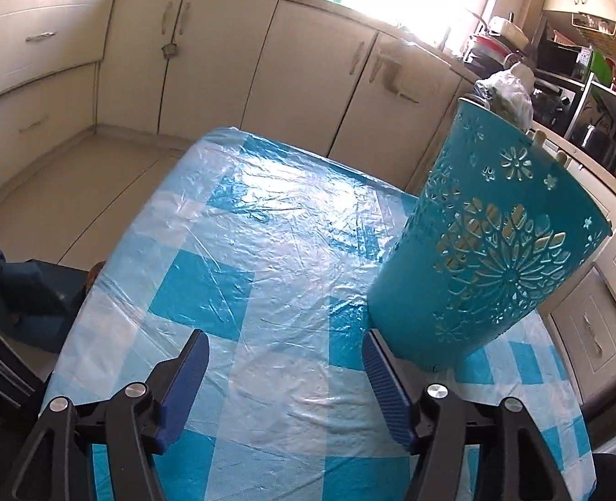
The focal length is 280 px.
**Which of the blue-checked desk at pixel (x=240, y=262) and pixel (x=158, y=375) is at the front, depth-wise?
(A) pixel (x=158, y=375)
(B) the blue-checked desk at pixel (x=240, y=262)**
A

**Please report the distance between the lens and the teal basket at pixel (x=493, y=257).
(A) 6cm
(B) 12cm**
B

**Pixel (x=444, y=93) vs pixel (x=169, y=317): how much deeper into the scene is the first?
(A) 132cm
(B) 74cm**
B

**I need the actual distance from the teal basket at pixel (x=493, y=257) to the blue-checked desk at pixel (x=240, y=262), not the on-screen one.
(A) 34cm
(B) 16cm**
B

